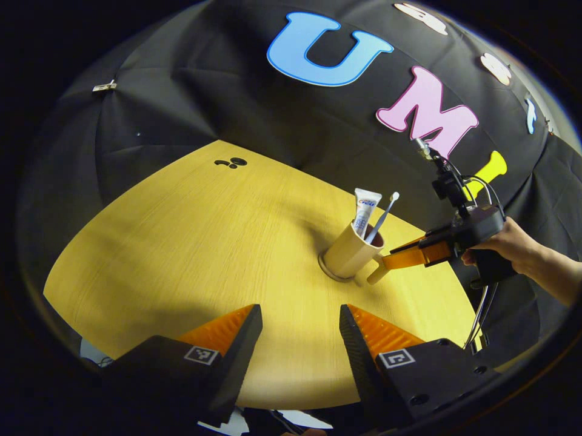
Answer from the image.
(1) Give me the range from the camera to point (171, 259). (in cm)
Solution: 23.3
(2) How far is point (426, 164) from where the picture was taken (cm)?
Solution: 55.5
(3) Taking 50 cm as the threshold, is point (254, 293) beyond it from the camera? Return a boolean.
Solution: false
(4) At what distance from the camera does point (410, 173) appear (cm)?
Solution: 60.0
